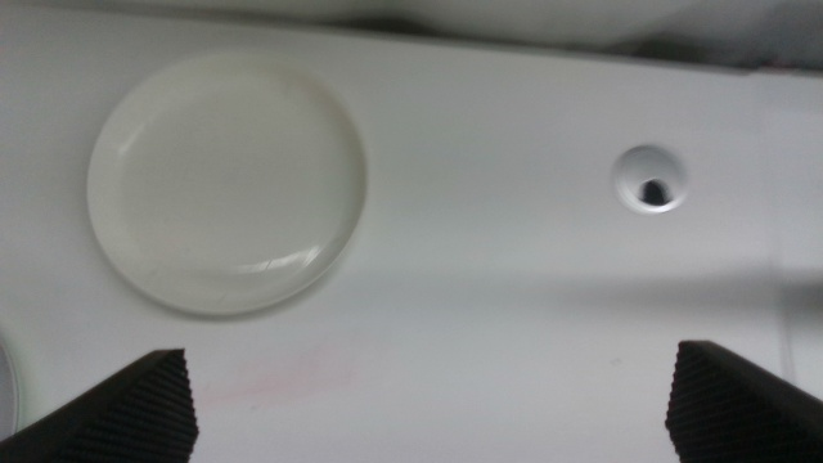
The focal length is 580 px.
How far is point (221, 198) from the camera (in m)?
0.41
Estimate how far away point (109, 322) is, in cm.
38.1
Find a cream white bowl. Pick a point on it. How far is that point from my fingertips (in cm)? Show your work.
Where the fingertips would meet: at (438, 391), depth ≈ 11.9 cm
Cream white bowl: at (229, 180), depth ≈ 41.7 cm
Forward = object depth - fingertip depth = 41.7 - 11.9 = 29.8 cm
Right of the fingertips ≈ -13.2 cm
Down from the fingertips ≈ -7.1 cm
Distance = √(forward² + right² + down²) = √(29.8² + (-13.2)² + (-7.1)²) = 33.4 cm
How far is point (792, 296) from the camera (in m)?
0.45
